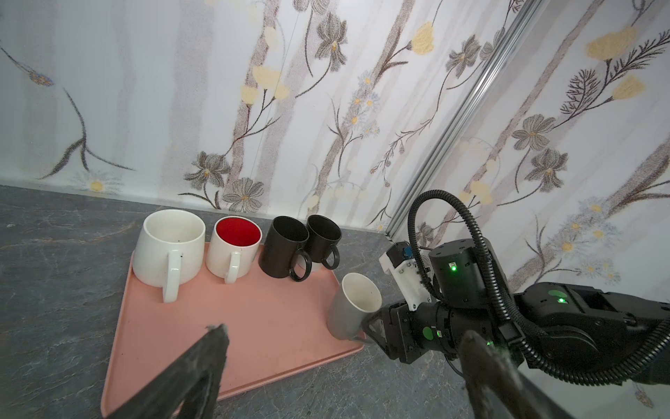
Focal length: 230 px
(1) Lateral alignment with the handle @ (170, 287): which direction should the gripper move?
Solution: Left.
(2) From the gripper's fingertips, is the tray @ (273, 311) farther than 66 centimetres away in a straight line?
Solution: Nope.
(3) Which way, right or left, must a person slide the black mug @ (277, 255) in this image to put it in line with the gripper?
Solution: Right.
